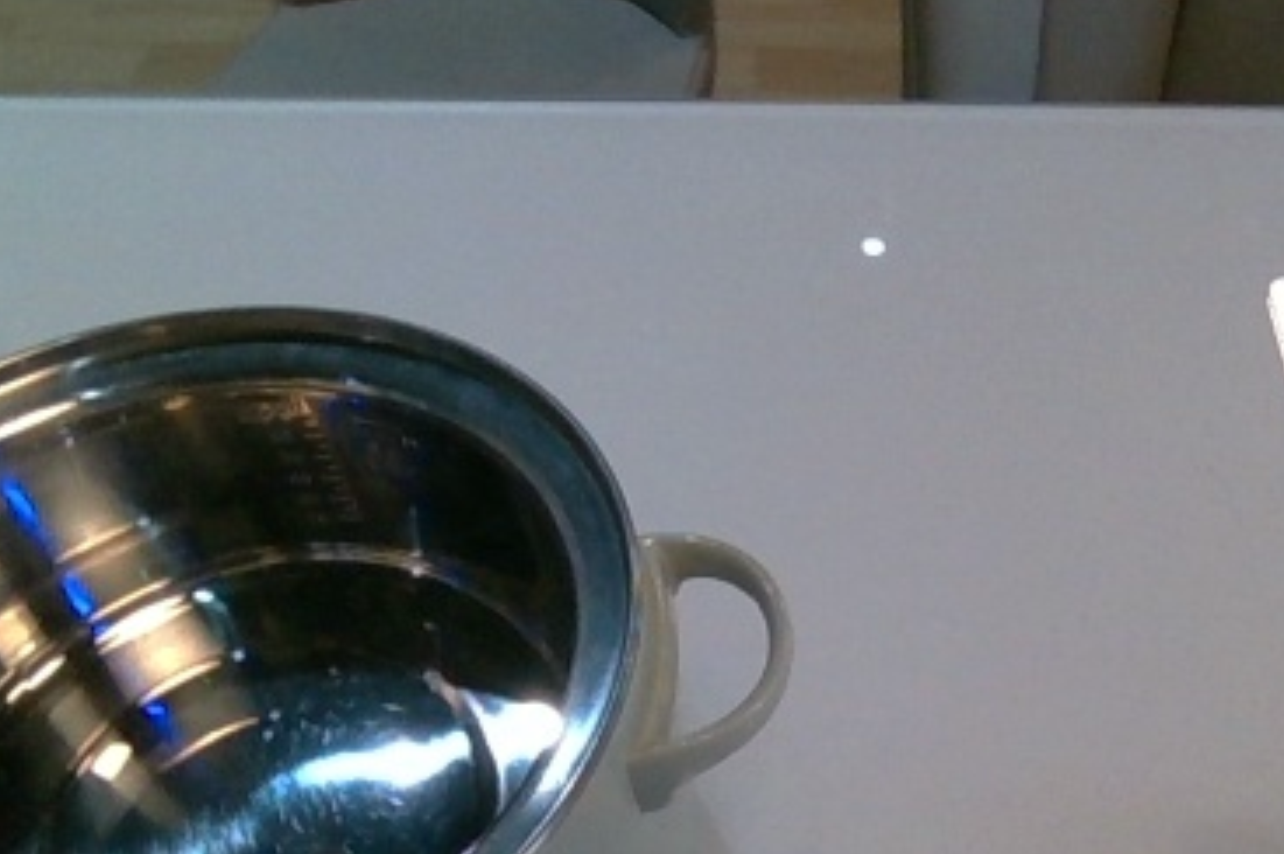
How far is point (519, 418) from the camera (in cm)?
39.3
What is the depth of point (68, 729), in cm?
42.1
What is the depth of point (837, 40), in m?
2.00
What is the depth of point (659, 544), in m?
0.37
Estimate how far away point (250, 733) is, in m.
0.43
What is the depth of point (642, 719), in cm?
33.1
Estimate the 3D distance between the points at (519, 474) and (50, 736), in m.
0.18
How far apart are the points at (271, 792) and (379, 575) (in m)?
0.08
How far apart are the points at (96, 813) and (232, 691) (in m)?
0.06
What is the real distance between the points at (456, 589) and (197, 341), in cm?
10.9
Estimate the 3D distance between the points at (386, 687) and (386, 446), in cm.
8.3
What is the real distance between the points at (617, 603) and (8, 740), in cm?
21.9
